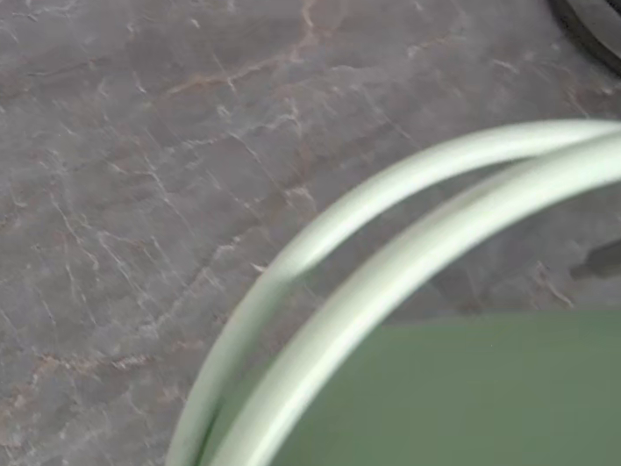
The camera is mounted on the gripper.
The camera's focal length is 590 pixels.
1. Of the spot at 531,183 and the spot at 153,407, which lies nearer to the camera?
the spot at 531,183
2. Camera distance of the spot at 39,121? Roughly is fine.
~26 centimeters
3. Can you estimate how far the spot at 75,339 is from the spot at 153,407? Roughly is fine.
~4 centimeters
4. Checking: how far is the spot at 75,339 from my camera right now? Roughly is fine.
~24 centimeters
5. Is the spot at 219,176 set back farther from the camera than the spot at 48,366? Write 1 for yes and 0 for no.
1
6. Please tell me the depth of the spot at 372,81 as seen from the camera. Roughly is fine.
~30 centimeters
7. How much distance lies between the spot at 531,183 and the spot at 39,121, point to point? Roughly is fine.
~24 centimeters
